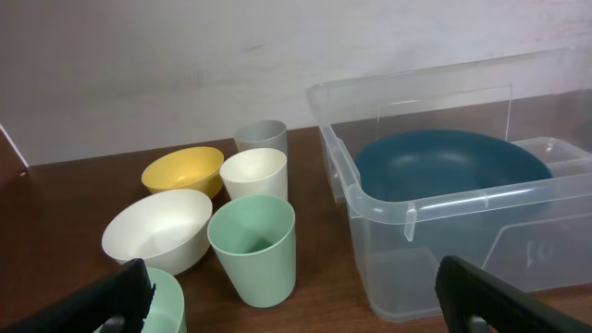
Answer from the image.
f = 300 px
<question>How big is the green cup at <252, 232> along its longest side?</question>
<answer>0.096 m</answer>
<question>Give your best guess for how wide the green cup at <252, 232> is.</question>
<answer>0.064 m</answer>
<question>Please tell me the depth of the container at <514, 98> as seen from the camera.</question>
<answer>0.422 m</answer>
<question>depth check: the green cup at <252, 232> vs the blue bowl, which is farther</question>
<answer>the blue bowl</answer>
